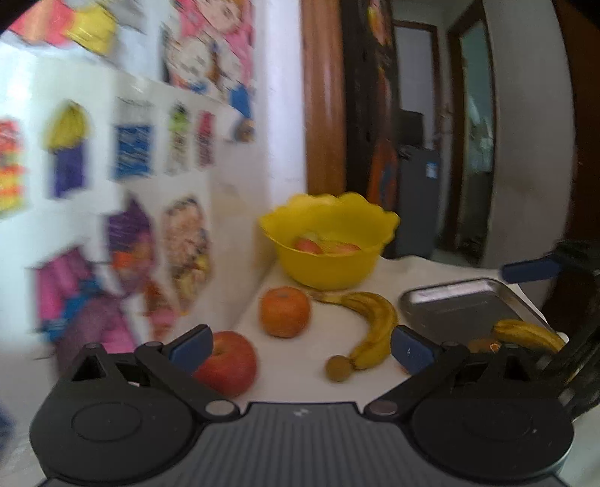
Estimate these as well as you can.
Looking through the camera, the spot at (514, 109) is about 96.2 cm away.
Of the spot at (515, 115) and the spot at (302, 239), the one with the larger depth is the spot at (515, 115).
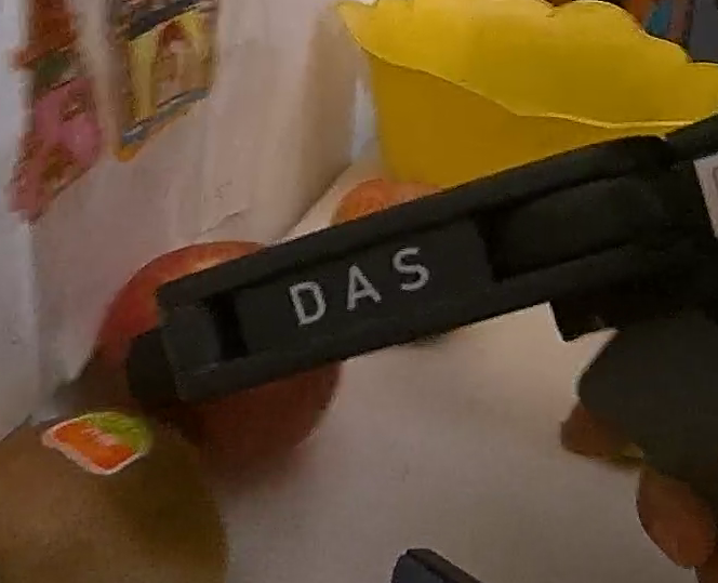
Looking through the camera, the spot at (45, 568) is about 13.4 cm away.
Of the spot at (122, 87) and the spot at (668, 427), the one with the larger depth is the spot at (122, 87).
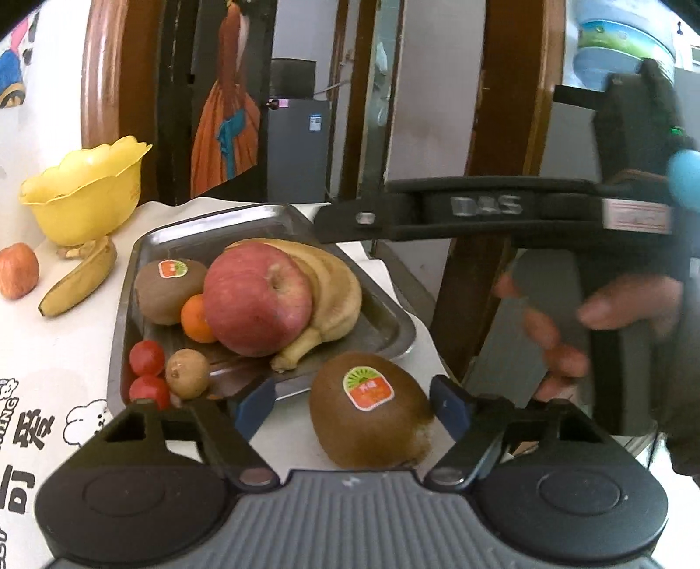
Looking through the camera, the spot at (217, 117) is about 80.4 cm away.
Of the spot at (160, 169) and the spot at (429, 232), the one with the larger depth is the spot at (160, 169).
